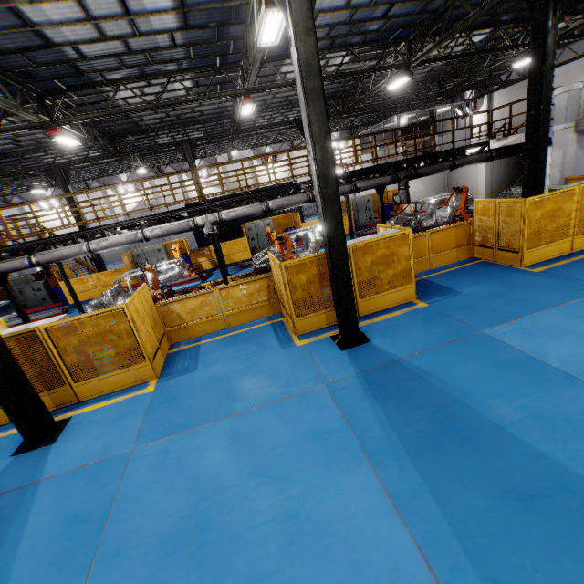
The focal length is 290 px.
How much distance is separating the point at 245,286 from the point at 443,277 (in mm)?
6978

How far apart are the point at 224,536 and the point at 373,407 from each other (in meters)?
3.06

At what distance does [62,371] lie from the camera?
7.38 metres

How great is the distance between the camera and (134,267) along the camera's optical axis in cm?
2052

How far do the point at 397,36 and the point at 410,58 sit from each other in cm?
104

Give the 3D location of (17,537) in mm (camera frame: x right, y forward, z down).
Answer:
(-4196, 4469, 3750)

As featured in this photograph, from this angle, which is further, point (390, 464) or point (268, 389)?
point (268, 389)

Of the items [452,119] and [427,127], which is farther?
[427,127]

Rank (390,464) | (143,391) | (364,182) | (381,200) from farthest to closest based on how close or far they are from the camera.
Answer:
(381,200)
(364,182)
(143,391)
(390,464)

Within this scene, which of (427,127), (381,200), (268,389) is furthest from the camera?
(427,127)

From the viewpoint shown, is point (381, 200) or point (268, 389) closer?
point (268, 389)

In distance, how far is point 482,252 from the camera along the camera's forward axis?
36.9ft

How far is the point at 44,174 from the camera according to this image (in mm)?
23578

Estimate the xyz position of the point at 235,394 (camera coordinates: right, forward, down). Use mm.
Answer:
(-1272, 6617, 2326)

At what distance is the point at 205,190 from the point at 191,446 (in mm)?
32776

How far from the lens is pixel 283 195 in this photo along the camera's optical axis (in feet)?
41.8

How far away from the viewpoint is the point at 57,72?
976 centimetres

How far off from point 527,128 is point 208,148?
26.2 meters

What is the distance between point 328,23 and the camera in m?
10.4

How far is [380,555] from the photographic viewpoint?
334 centimetres

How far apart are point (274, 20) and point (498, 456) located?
9.52 m

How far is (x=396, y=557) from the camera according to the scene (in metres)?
3.29

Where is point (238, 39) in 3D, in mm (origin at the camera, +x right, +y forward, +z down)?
(-1840, 10062, -8695)
